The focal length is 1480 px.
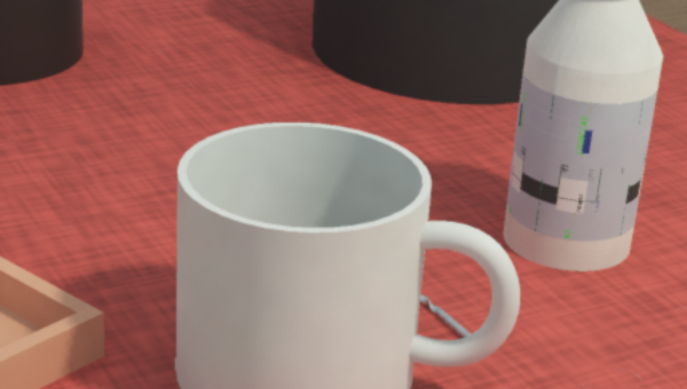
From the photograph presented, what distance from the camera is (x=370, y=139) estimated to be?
55.6 cm

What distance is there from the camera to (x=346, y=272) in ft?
1.620

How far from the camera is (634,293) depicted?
2.066ft

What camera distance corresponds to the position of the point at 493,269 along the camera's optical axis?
1.685 feet

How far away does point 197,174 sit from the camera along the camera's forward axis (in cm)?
54.0

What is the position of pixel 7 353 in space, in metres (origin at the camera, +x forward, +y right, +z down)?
(0.525, -0.119, 0.056)

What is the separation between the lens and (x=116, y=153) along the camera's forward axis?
725mm

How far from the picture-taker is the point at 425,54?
31.40 inches

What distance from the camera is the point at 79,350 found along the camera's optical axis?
1.804 feet

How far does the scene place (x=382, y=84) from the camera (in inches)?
32.13
